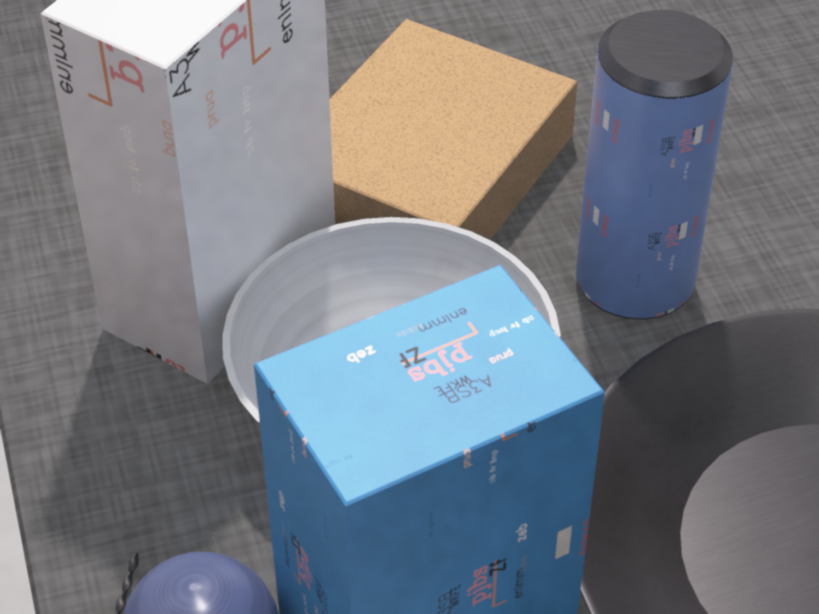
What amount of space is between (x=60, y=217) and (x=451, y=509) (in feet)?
1.130

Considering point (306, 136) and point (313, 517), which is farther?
point (306, 136)

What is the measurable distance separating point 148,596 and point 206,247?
15.0 cm

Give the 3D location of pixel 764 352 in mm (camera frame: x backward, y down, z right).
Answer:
(-729, 19, 148)

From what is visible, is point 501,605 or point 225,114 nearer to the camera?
point 501,605

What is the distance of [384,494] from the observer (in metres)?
0.507

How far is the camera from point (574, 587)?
605 millimetres

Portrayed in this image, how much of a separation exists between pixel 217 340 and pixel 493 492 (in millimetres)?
226

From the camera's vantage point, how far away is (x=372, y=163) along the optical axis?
0.782 metres

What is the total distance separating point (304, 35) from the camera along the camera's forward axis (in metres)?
0.689

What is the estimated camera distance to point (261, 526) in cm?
69.0

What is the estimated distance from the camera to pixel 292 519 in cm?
56.8

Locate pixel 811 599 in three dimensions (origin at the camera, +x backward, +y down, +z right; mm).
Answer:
(-661, 111, 152)

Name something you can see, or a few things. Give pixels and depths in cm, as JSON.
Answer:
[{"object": "box", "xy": [190, 154], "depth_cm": 65.2}]

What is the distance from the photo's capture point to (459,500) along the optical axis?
530 millimetres

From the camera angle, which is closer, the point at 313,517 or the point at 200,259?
the point at 313,517

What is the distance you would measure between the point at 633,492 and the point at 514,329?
16.3 centimetres

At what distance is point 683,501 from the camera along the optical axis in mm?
692
